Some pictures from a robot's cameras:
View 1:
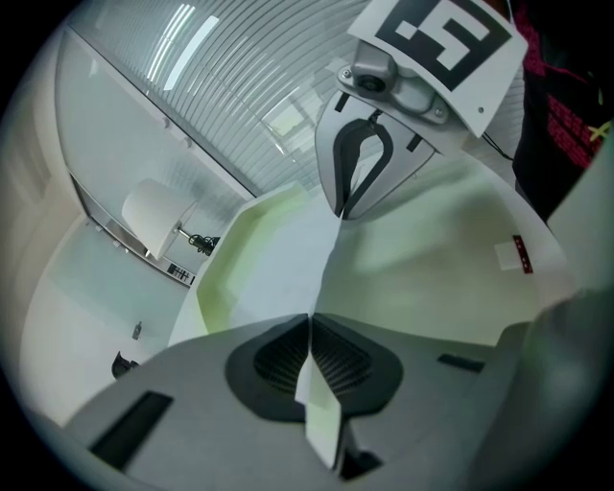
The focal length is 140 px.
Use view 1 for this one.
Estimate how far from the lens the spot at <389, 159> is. Roughly 9.3cm
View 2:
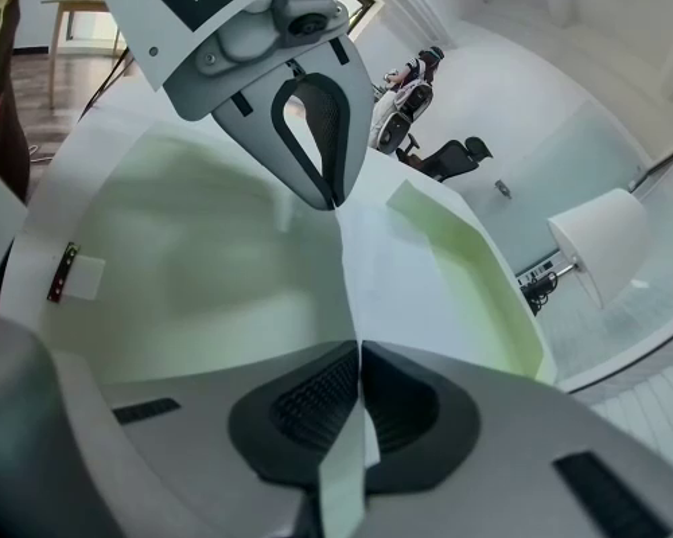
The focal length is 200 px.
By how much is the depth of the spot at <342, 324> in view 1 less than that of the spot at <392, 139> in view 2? 166.3cm
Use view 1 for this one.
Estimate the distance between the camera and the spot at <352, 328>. Roughly 8.5cm
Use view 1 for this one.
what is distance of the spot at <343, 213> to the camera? Roughly 14.5cm
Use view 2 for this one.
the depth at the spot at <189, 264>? Roughly 12.1cm
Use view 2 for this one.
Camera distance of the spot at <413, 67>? Roughly 124.1cm
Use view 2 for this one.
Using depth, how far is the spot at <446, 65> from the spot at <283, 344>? Roughly 348.5cm
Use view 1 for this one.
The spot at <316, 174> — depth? Roughly 38.5cm
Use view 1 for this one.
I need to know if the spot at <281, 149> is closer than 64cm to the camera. Yes
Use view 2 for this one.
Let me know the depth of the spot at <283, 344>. Roughly 12.8cm
